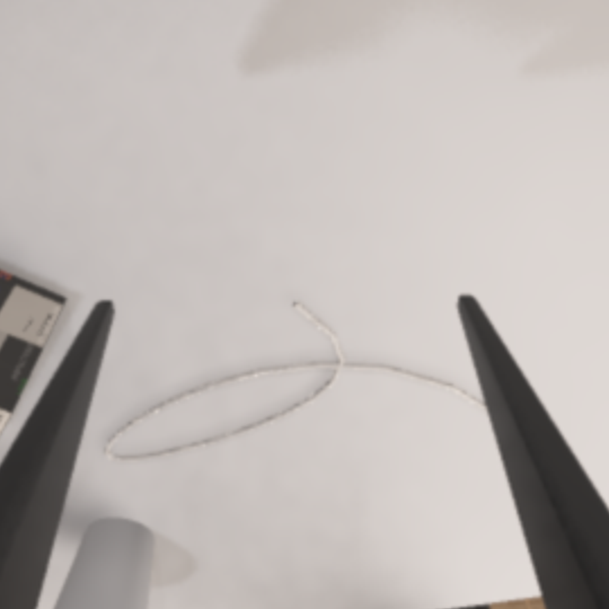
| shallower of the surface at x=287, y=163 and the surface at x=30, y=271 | The surface at x=287, y=163. |
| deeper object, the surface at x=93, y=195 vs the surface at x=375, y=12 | The surface at x=93, y=195. |
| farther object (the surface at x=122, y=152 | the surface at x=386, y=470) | The surface at x=386, y=470. |
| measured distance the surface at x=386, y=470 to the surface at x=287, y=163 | 22 cm. |
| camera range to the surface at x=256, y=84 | 21 cm. |
